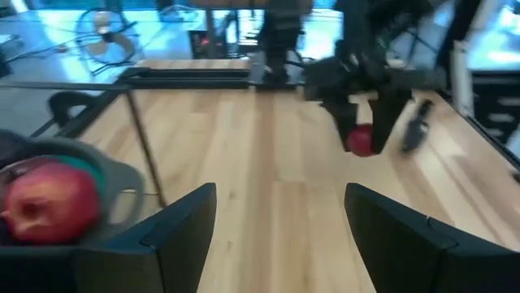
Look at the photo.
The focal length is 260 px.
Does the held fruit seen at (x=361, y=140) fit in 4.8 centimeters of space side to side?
yes
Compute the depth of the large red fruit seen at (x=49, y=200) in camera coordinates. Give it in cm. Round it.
15 centimeters
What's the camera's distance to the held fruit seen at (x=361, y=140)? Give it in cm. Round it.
36 centimeters
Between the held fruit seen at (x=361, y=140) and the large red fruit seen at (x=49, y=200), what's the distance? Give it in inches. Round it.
13 inches
